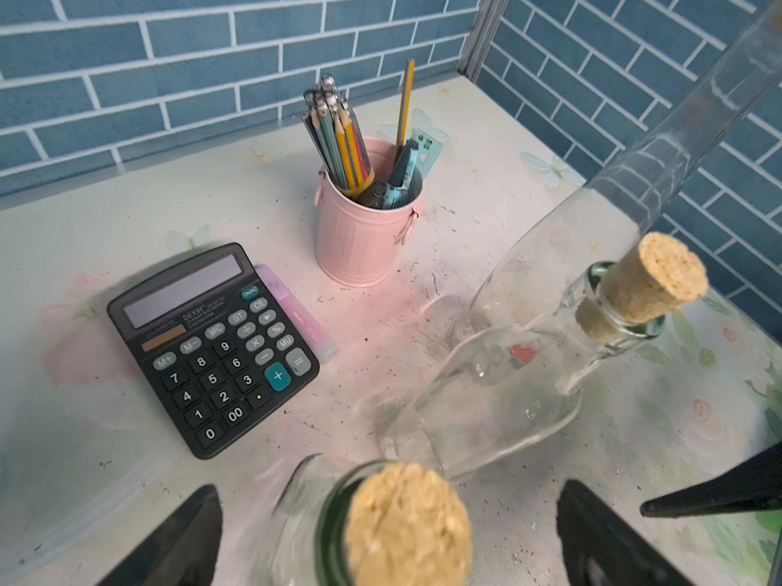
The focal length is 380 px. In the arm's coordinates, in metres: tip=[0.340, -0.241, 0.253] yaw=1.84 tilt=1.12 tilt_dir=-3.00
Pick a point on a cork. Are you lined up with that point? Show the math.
Cork: at (408, 518)
Where the gripper would land if lowered straight down: (389, 486)
Gap right in the picture ≈ -0.005 m (measured in the arm's xy plane; from this camera angle, the point appears right of the landing spot)
Gap up in the picture ≈ -0.009 m
Picture right, in the arm's axes = (cos(yaw), sin(yaw)) = (cos(1.84), sin(1.84)) = (-0.266, 0.964)
Picture up, in the arm's axes = (-sin(yaw), cos(yaw)) = (-0.964, -0.266)
Move = gap right · picture right + gap up · picture up = -0.005 · (-0.266, 0.964) + (-0.009) · (-0.964, -0.266) = (0.010, -0.002) m
Goal = tip + move = (0.340, -0.241) + (0.010, -0.002) = (0.350, -0.243) m
Length of the move = √(0.010² + (-0.002)²) = 0.010 m
Lined up (within 0.02 m)? 0.010 < 0.02, so yes
